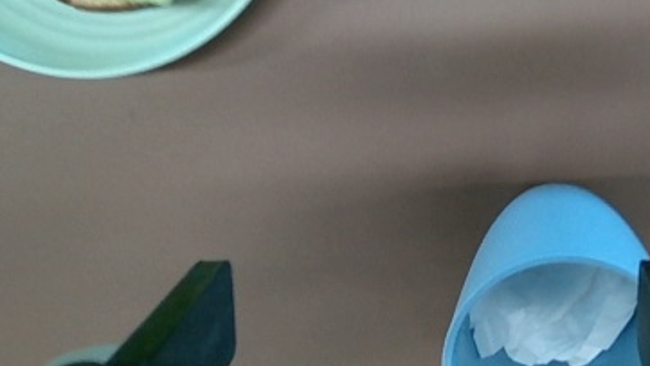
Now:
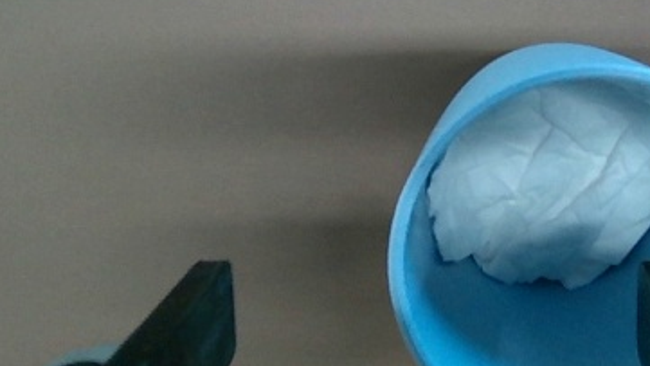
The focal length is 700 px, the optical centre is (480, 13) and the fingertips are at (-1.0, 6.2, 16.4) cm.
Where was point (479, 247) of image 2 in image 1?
[508, 342]
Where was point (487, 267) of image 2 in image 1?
[513, 355]
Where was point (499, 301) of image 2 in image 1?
out of view
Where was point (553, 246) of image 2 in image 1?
[560, 338]
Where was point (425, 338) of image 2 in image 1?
out of view
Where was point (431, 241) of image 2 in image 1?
[472, 344]
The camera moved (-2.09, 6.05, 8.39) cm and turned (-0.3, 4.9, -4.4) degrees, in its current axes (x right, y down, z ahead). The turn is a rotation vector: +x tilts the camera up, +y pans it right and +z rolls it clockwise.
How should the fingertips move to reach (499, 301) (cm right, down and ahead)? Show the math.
In image 1: out of view, so can't triangulate
Depth ≈ 18.3 cm
Right of the camera = (x - centre x) * depth / focal length = (499 - 480) * 18.3 / 700 = 0.5 cm
Down from the camera = (y - centre y) * depth / focal length = (301 - 13) * 18.3 / 700 = 7.5 cm
From the fingertips = (right, down, depth) - fingertips = (0.5, 7.5, 18.3) - (-1.0, 6.2, 16.4) = (1.5, 1.3, 1.9) cm
Between the fingers? no
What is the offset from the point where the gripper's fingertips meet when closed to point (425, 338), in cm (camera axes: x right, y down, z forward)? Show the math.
In image 1: out of view, so can't triangulate
Depth ≈ 14.5 cm
Right of the camera = (x - centre x) * depth / focal length = (425 - 480) * 14.5 / 700 = -1.1 cm
Down from the camera = (y - centre y) * depth / focal length = (338 - 13) * 14.5 / 700 = 6.7 cm
From the fingertips = (right, down, depth) - fingertips = (-1.1, 6.7, 14.5) - (-1.0, 6.2, 16.4) = (-0.1, 0.5, -1.9) cm
Between the fingers? yes
